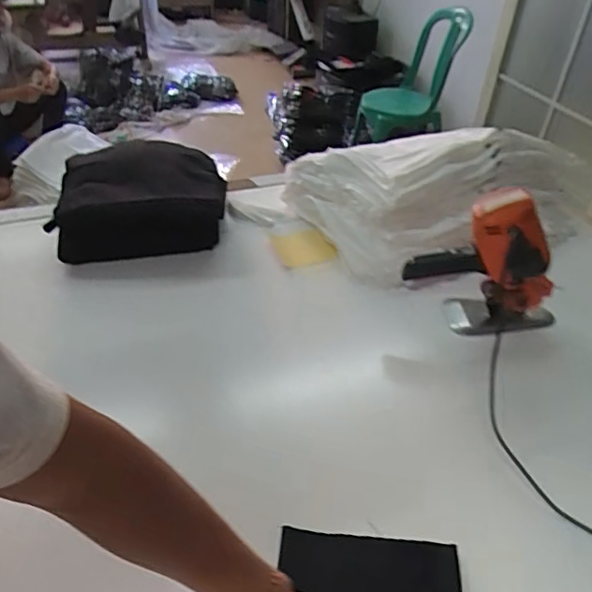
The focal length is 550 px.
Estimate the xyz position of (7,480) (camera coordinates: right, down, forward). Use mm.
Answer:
(-181, 115, 345)

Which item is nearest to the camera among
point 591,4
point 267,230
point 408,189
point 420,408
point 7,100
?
point 420,408

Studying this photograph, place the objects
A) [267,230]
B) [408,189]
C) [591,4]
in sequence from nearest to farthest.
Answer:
1. [408,189]
2. [267,230]
3. [591,4]

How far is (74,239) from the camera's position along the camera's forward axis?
1.014 m

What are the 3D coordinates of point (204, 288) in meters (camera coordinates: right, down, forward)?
(-0.171, -0.013, 1.036)

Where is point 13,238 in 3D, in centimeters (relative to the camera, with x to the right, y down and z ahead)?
(-52.7, -10.7, 102.9)

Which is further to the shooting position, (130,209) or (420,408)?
(130,209)

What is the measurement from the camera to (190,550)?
44.8 cm

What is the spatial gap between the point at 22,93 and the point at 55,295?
1.803 metres

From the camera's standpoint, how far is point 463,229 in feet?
3.528

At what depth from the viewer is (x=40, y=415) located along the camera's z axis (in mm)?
350

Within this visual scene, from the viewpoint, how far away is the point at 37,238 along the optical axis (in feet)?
3.354

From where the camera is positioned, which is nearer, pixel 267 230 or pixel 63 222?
pixel 63 222

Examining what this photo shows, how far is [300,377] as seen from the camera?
0.943m

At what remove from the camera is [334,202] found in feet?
3.701

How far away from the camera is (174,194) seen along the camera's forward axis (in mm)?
1018

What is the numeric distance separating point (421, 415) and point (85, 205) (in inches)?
27.81

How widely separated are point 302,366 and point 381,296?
0.633 ft

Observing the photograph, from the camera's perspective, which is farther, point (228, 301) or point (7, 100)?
point (7, 100)

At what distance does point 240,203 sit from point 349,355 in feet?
1.504

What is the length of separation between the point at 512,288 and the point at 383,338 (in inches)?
8.80

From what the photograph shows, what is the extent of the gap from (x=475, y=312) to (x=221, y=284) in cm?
46.3

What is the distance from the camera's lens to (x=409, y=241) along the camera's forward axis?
1036 millimetres
